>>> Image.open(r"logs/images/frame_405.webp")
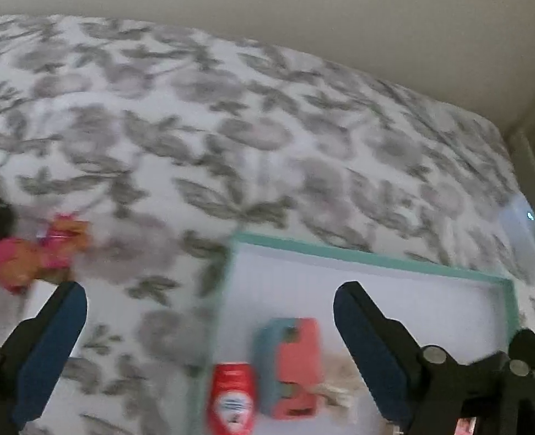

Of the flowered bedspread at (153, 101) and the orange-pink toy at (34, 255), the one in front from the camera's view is the orange-pink toy.
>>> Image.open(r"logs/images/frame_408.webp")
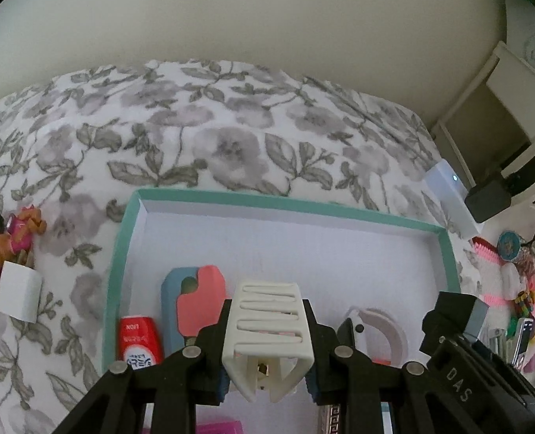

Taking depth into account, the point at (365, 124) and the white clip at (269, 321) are 13 inches apart.
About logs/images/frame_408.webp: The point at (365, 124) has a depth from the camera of 12 inches.
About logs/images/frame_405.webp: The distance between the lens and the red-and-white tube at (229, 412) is 7 inches.
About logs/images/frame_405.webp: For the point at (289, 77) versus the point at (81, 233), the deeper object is the point at (289, 77).
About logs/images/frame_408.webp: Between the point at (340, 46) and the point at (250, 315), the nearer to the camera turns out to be the point at (250, 315).
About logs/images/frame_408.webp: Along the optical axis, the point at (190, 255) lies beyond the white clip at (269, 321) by 3 inches.
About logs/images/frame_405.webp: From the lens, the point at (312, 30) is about 16 inches away.
